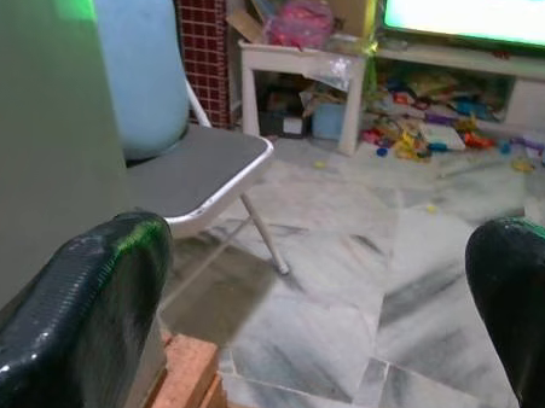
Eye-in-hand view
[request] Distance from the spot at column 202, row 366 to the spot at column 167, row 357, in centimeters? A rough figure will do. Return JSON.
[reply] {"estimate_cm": 7}
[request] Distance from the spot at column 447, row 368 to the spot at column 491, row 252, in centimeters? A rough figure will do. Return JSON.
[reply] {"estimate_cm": 112}
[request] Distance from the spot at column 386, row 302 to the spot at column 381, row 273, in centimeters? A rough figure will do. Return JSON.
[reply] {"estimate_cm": 11}
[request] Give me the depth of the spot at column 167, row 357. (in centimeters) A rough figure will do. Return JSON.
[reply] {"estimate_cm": 89}
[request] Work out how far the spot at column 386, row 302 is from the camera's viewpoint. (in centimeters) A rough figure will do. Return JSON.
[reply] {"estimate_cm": 126}
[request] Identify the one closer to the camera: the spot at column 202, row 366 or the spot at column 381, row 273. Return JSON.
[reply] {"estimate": "spot at column 202, row 366"}
